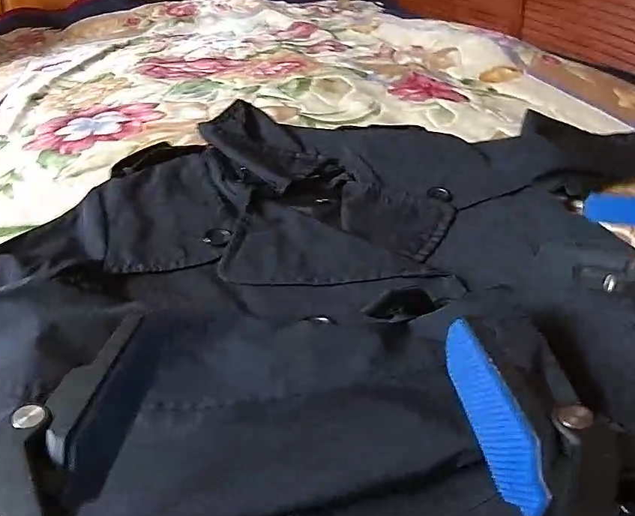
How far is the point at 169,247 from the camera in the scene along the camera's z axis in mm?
334

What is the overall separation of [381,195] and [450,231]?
0.250 feet

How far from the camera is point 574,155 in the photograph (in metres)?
0.426

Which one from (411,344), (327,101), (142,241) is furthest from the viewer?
(327,101)

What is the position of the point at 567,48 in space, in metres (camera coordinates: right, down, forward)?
(0.617, -0.490, 0.925)

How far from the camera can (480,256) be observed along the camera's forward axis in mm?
349

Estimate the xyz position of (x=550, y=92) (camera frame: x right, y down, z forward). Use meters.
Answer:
(0.398, -0.268, 0.678)

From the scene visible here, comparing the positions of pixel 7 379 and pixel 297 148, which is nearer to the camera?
pixel 7 379

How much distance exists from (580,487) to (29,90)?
3.102 feet

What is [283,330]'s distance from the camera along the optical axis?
261 millimetres

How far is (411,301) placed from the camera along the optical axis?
28.7 cm

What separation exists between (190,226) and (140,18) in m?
1.150

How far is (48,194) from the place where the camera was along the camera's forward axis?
418mm

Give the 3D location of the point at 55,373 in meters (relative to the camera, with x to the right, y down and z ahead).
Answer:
(-0.129, 0.061, 0.201)

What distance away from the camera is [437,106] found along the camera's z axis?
63.9 cm

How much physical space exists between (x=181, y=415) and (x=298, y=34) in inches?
41.61

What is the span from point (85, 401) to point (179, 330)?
0.633 feet

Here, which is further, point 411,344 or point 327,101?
point 327,101

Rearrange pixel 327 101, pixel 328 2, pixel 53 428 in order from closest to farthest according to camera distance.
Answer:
1. pixel 53 428
2. pixel 327 101
3. pixel 328 2

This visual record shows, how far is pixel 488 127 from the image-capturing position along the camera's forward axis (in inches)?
22.88

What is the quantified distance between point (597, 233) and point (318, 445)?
12.20 inches

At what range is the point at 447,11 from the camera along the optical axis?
126.9 cm

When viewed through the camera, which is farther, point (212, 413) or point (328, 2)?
point (328, 2)
